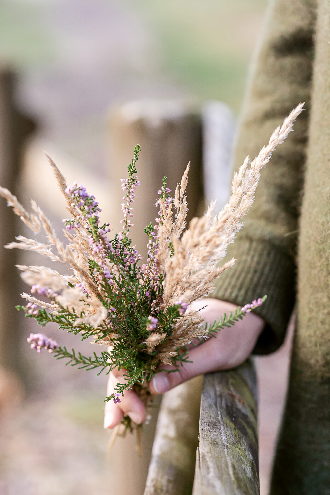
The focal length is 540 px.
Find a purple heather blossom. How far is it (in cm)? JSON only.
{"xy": [128, 200], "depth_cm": 46.2}
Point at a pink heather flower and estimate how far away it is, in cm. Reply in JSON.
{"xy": [41, 342], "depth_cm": 42.6}
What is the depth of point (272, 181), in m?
0.614
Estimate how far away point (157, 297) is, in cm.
47.6
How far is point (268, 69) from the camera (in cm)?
63.0
